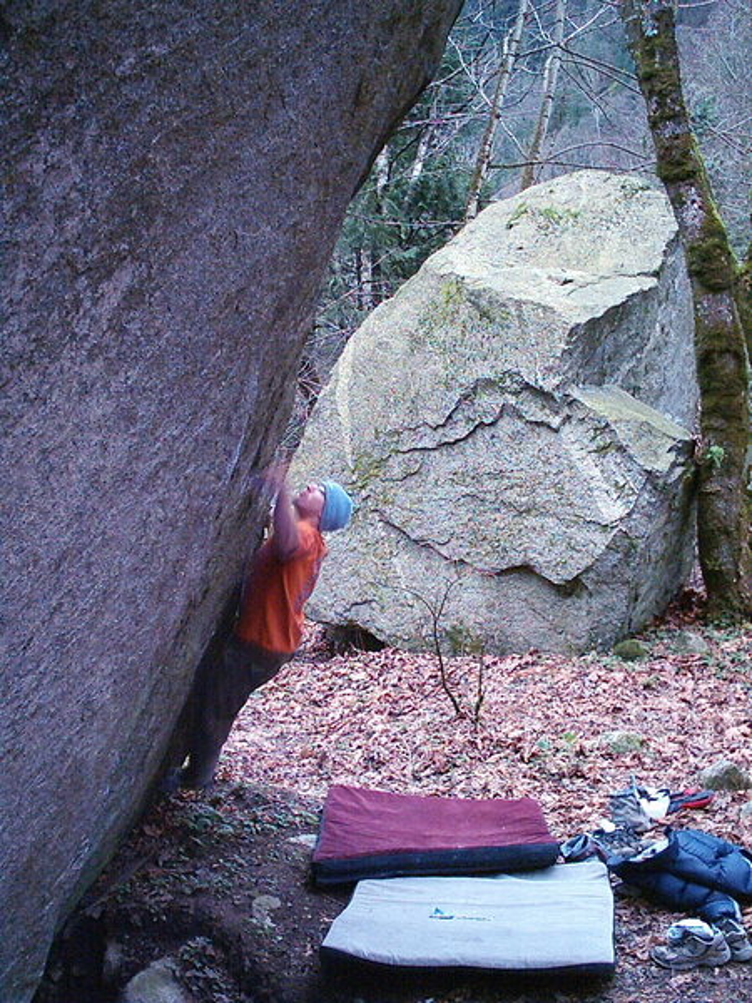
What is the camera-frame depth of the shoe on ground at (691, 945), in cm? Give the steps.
Edge pixels: (651, 954), (729, 946)
Actual size parallel to the image plane ≈ 31.4 cm
Apparent size = √((729 - 651)² + (954 - 946)²) = 78 px
Focal length ≈ 1080 px
Depth = focal length × actual size / apparent size = 1080 × 31.4 / 78 = 434.8 cm
